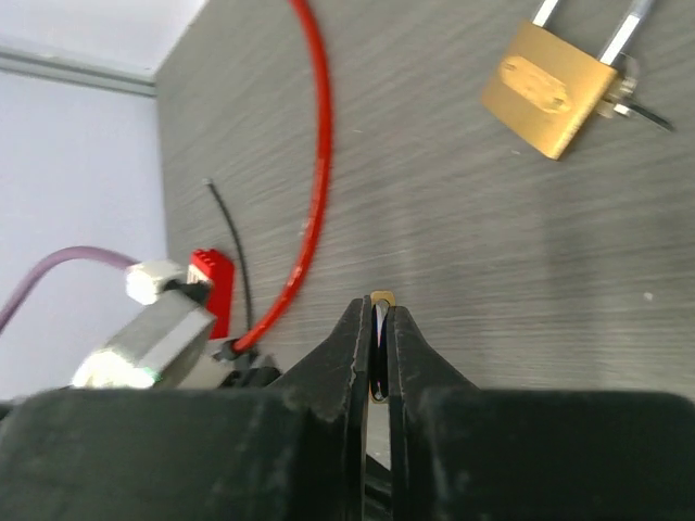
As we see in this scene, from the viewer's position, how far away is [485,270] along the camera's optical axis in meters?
0.289

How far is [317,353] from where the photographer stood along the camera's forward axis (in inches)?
4.05

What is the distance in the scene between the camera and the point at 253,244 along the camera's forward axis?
546 millimetres

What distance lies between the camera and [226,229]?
604 mm

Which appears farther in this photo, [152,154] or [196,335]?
[152,154]

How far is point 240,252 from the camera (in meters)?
0.574

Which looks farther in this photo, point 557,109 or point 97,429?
point 557,109

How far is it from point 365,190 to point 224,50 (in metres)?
0.334

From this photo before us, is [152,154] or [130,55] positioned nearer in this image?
[130,55]

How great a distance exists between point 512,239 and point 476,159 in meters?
0.057

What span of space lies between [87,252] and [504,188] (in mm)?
738

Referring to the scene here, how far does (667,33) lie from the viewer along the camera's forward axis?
0.663ft

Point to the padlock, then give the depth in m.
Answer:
[547, 89], 0.233 m

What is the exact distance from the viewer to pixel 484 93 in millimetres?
269

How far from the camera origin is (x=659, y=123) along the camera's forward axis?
0.205m

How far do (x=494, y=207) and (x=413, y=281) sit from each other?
3.43 inches

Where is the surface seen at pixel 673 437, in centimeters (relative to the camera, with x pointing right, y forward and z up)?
(2.3, 3.0, -1.2)

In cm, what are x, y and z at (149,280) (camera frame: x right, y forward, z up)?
(-8.4, 20.8, -0.9)
